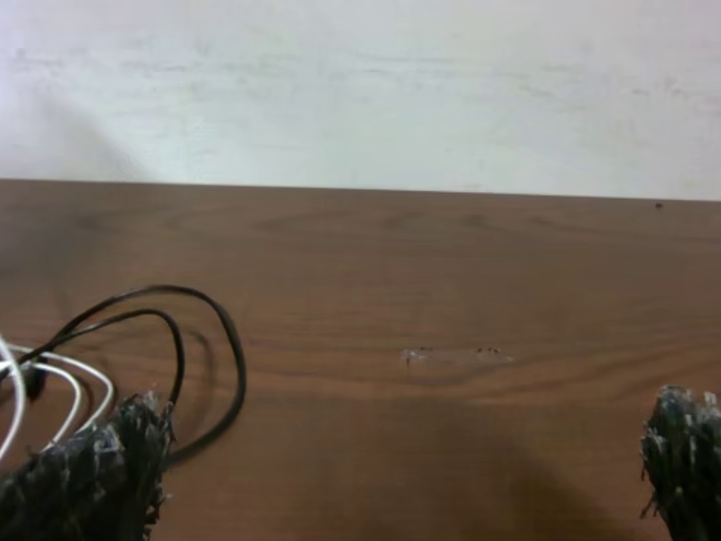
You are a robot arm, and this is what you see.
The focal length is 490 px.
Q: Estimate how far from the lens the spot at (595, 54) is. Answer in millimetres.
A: 518
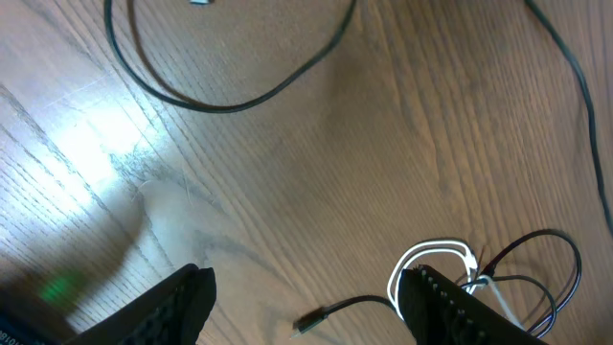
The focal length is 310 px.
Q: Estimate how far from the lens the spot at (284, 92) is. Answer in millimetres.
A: 257
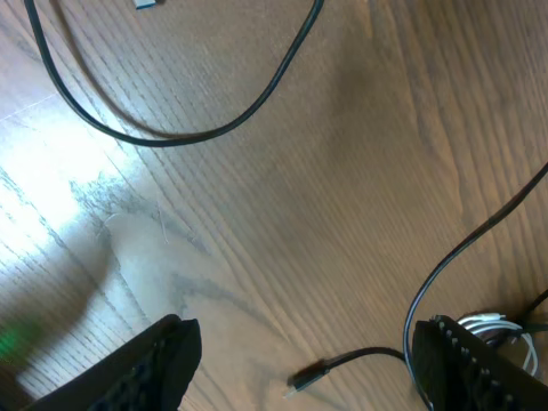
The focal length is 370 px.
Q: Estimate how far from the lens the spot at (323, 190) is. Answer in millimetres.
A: 279
